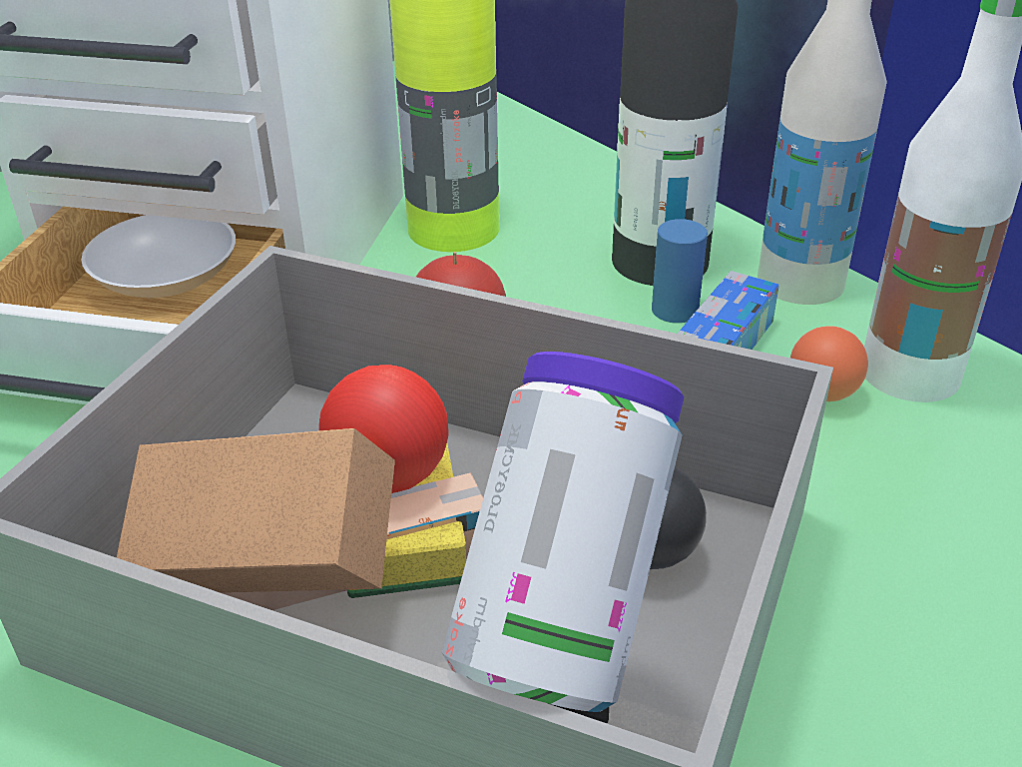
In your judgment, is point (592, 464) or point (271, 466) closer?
point (592, 464)

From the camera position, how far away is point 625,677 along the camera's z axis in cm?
62.4

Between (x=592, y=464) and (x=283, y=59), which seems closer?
(x=592, y=464)

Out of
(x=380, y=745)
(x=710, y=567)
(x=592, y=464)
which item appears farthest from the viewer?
(x=710, y=567)

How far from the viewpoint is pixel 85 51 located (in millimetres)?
745

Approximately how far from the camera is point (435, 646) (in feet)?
2.111

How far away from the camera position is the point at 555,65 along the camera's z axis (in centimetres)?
188.3

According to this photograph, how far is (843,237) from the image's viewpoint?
0.900 metres

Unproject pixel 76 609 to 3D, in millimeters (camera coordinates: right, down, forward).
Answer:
(-228, 119, 573)

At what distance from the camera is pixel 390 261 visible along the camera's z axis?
100.0 centimetres

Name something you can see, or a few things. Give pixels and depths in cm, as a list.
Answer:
- cylinder [679,270]: 88.3 cm
- box [261,511]: 58.7 cm

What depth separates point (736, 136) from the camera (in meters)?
1.746

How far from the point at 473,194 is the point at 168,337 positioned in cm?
36.9

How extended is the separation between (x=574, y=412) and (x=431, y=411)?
0.640 feet

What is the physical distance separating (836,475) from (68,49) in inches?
23.86

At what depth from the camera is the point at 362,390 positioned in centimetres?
65.3

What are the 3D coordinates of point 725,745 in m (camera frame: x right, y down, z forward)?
(0.097, 0.165, 0.496)

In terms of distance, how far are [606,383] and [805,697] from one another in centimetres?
25.1
